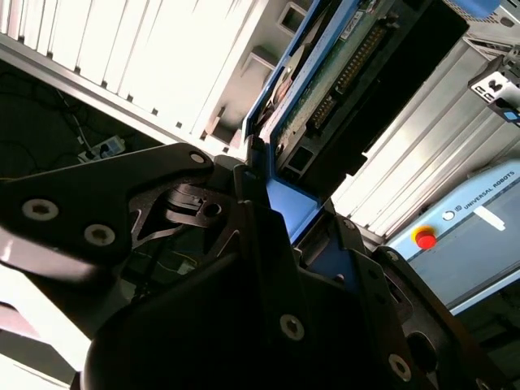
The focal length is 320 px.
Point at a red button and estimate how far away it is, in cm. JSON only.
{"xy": [425, 239], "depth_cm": 49.9}
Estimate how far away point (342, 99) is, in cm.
11.8
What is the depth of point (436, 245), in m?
0.529
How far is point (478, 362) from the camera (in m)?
0.090
